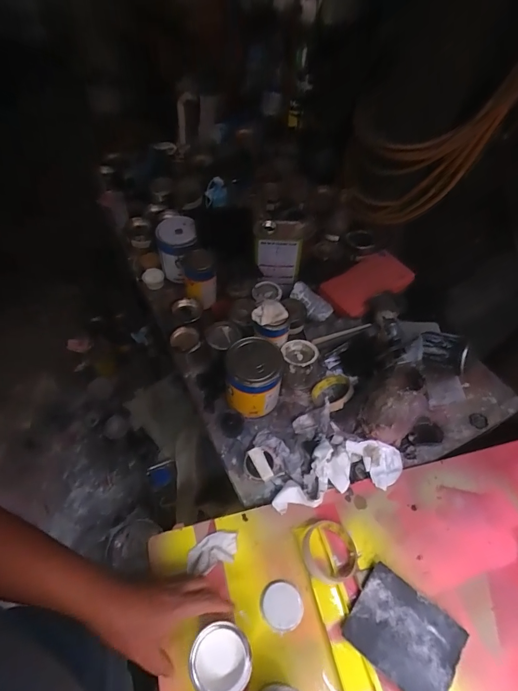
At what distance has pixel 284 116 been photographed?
49.96 inches

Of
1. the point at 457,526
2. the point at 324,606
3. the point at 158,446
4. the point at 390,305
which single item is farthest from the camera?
the point at 158,446

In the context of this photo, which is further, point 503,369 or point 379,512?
point 503,369

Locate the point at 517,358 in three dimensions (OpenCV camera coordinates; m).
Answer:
(0.638, 0.031, 0.946)

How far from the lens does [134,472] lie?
1370mm

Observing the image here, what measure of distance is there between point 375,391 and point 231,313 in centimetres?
35.0

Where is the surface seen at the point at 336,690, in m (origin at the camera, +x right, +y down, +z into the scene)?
(0.099, 0.441, 0.490)

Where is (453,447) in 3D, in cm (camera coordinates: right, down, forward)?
(37.0, 19.3, 72.8)

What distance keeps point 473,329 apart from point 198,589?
3.389 ft

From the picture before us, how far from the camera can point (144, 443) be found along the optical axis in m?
1.339

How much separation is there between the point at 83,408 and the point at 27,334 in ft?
1.585

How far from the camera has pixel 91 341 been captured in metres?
1.662

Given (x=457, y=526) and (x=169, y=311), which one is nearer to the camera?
(x=457, y=526)

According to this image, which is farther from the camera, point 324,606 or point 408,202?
point 408,202

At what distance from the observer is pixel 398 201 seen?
1073 millimetres

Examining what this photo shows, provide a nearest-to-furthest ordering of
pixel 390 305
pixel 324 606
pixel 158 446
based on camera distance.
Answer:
1. pixel 324 606
2. pixel 390 305
3. pixel 158 446

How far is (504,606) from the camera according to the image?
556 mm

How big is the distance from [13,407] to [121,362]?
0.531 meters

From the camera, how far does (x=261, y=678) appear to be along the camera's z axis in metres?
0.498

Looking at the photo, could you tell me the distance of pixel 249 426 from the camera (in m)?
0.745

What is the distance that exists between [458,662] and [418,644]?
0.172ft

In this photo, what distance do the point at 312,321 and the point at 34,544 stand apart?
0.608m

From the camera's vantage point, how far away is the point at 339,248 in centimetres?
95.2
